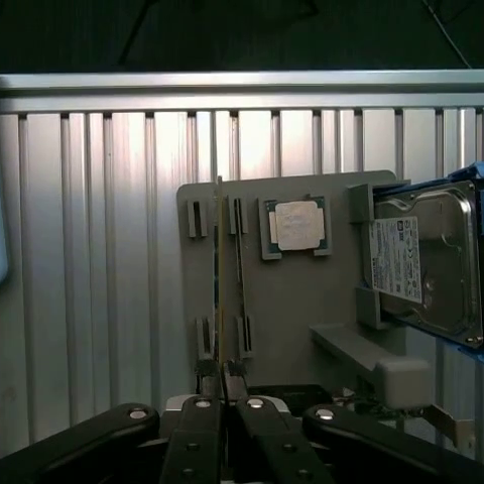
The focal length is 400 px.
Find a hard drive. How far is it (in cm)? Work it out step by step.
Pixel: (440, 276)
Edge pixels: (435, 182), (439, 336)
Apparent size = sqrt((439 - 435)^2 + (336 - 182)^2) = 154 px
Actual size ≈ 10.3 cm
Depth = focal length * actual size / apparent size = 400 * 10.3 / 154 = 26.8 cm
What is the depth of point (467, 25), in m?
1.233
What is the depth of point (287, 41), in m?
1.212
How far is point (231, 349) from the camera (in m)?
0.366
